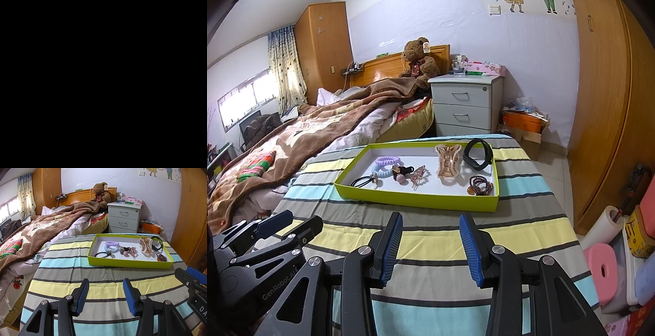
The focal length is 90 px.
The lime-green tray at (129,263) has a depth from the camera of 9 inches.
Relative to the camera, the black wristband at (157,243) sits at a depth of 13 inches.
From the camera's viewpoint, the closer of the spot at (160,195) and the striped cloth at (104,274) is the striped cloth at (104,274).
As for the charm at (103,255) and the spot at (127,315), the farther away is the charm at (103,255).
